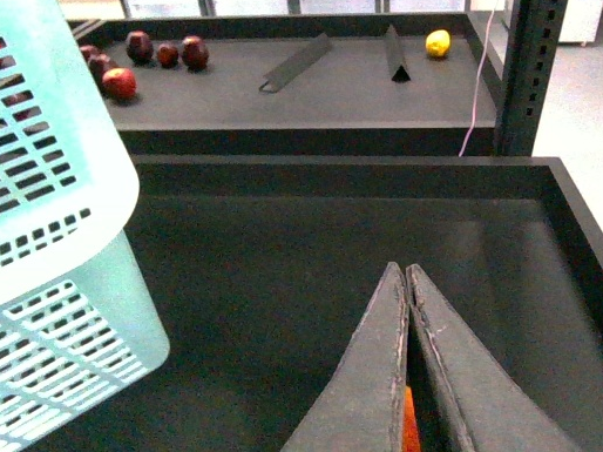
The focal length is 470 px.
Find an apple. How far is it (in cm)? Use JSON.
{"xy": [119, 81], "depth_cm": 113.2}
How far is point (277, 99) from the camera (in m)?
1.123
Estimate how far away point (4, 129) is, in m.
0.357
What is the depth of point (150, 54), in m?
1.367
